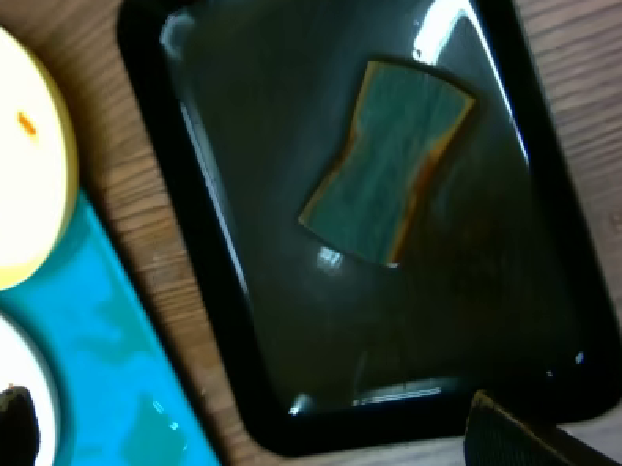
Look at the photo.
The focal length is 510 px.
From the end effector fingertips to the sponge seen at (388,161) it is 0.180 meters.
